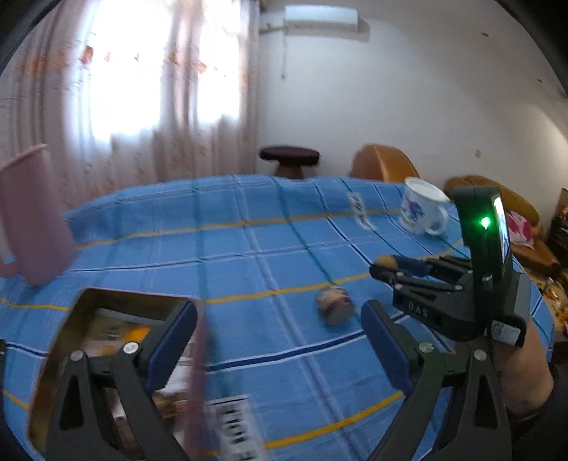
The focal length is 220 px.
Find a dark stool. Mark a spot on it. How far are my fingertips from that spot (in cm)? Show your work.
Where the fingertips would meet: pixel (277, 299), depth ≈ 13.1 cm
Dark stool: pixel (290, 157), depth ≈ 191.6 cm
Ahead = object depth − fingertip depth = 191.6 − 13.1 = 178.5 cm
Right of the fingertips ≈ 12.3 cm
Down from the fingertips ≈ -82.7 cm
Distance = √(ahead² + right² + down²) = √(178.5² + 12.3² + (-82.7)²) = 197.1 cm
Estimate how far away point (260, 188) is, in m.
0.390
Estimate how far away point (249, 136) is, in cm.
216.8
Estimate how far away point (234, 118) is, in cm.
180.9
